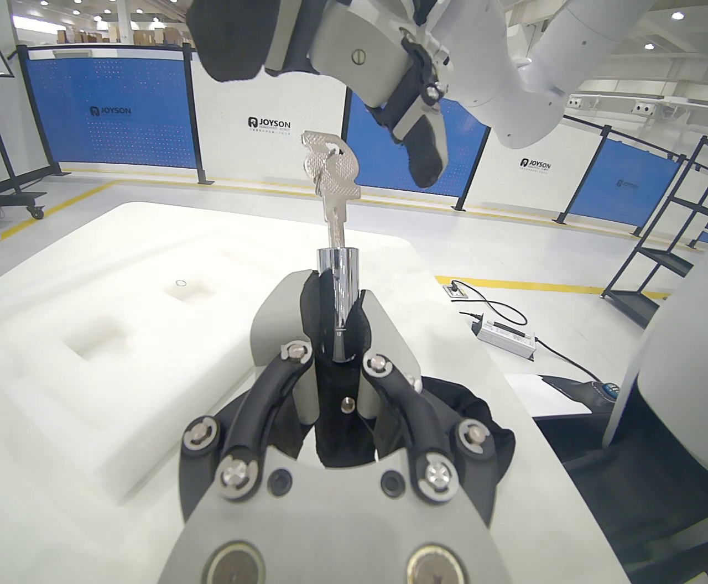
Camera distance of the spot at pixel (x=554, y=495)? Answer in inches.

7.5 in

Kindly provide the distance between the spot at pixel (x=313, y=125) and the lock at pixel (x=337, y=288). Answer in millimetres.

2915 mm

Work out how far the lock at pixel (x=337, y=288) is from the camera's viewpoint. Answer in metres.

0.112 m

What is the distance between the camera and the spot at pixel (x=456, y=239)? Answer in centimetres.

231.6 cm

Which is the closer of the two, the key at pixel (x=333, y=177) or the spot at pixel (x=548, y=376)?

the key at pixel (x=333, y=177)

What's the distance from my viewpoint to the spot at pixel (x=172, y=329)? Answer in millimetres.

223 mm

